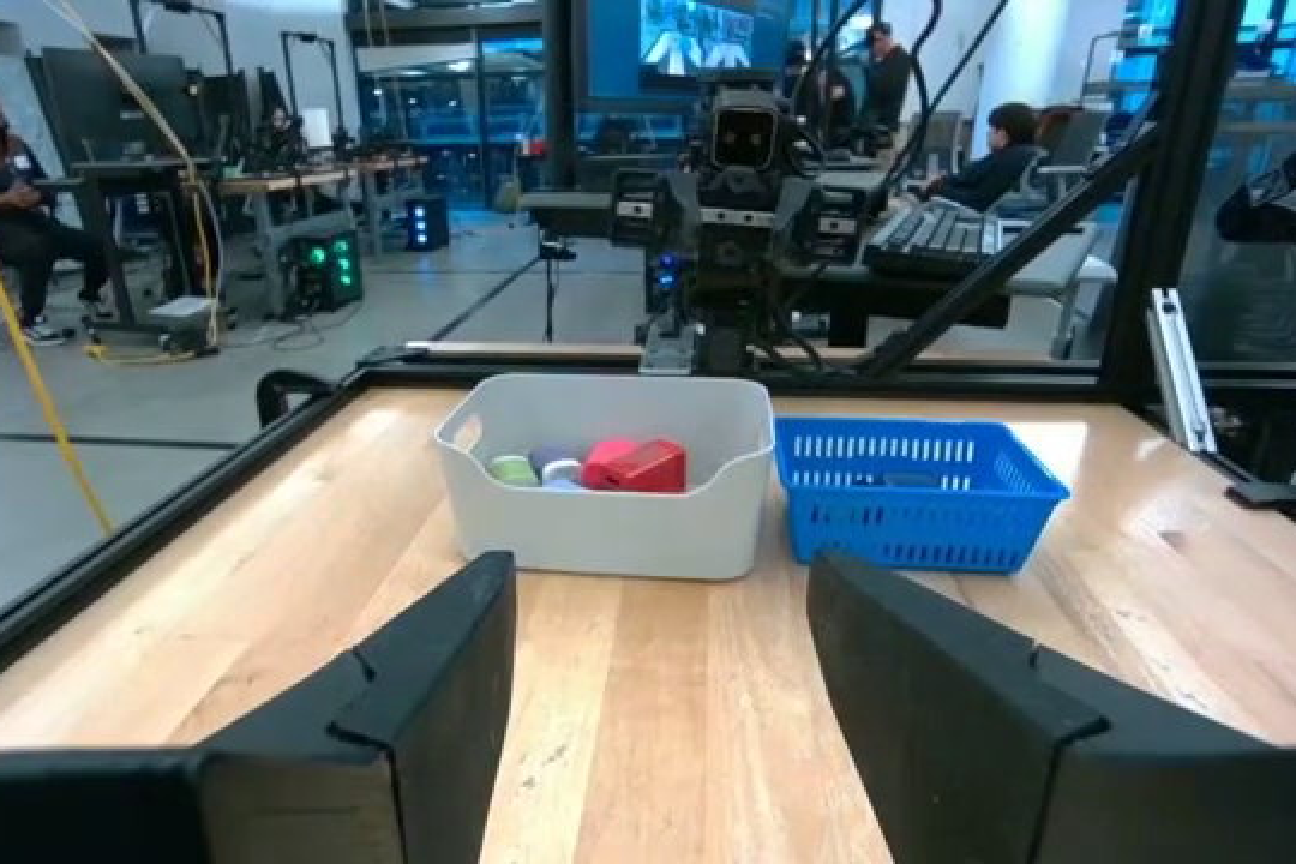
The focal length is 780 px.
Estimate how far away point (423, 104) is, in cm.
492.3
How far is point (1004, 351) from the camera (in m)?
0.799
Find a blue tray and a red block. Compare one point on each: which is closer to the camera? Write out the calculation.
Blue tray: at (930, 495), depth ≈ 41.9 cm
Red block: at (646, 469), depth ≈ 48.6 cm
Compare the depths: 41.9 < 48.6
Closer: blue tray
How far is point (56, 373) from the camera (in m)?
3.766
